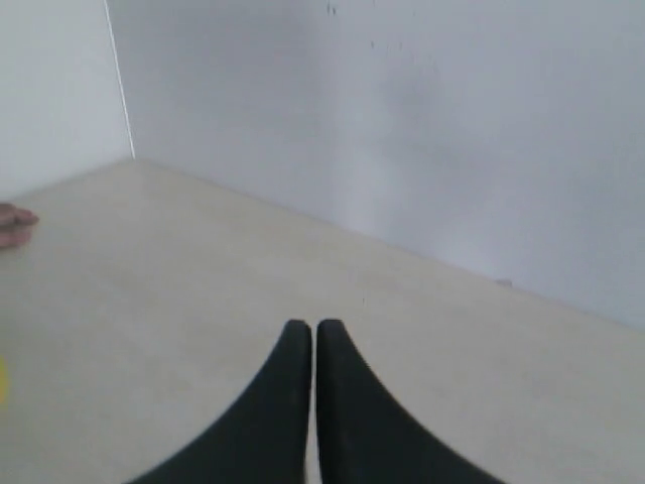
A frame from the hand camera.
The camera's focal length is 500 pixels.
Tell me the distance from the viewpoint to the point at (606, 378). I need it in mm.
532 mm

Assess if the point at (411, 396) is at a larger distance from the camera than the point at (334, 336).
yes

How much larger is the depth of the point at (119, 128) than that of the point at (553, 412) (mm)?
567 mm

Give me the depth of the point at (91, 372). I need it in mm.
543 mm

what depth is the point at (244, 251) at
I need it in mm.
771 mm

Roughly how far is the point at (411, 396) from the point at (334, 336) in the actual scene (mm)?
442 mm

